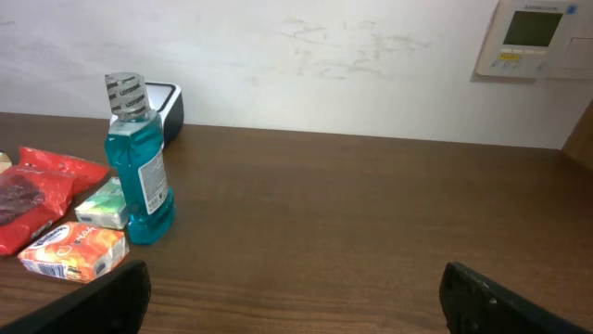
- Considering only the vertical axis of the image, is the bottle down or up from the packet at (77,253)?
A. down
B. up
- B
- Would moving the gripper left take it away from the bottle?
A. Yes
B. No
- B
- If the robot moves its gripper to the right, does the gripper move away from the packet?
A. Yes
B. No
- A
